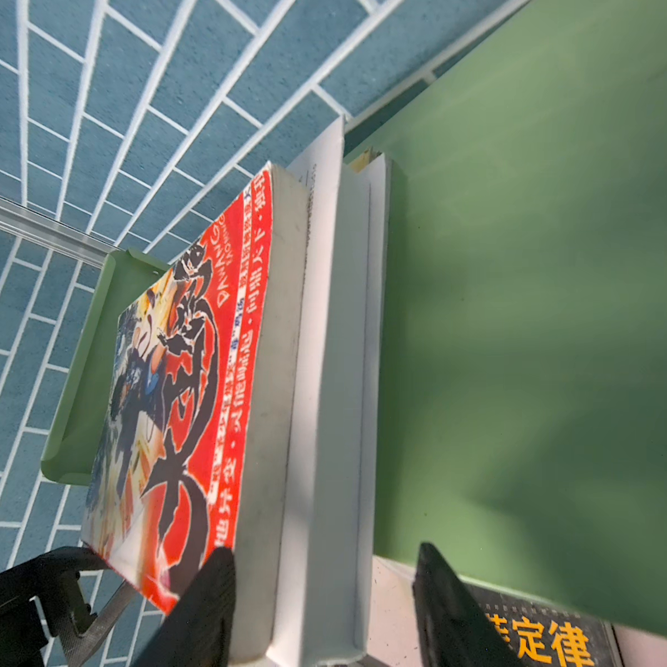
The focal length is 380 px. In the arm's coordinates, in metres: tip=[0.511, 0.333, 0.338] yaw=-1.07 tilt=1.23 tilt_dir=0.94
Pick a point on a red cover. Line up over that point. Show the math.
Red cover: pixel (165, 487)
Going straight down, the gripper lands at: (414, 569)
Offset right in the image ≈ -0.074 m
Offset up in the image ≈ 0.028 m
Image right, in the arm's axes = (cos(yaw), sin(yaw)) = (cos(-1.07), sin(-1.07)) = (0.480, -0.877)
Image up, in the arm's axes = (-sin(yaw), cos(yaw)) = (0.877, 0.480)
Move = offset right × image right + offset up × image up = -0.074 × (0.480, -0.877) + 0.028 × (0.877, 0.480) = (-0.011, 0.078) m
Goal = tip + move = (0.511, 0.333) + (-0.011, 0.078) = (0.500, 0.411) m
Length of the move = √((-0.011)² + 0.078²) = 0.079 m
Lined up before moving (within 0.02 m)? 0.079 ≥ 0.02, so no
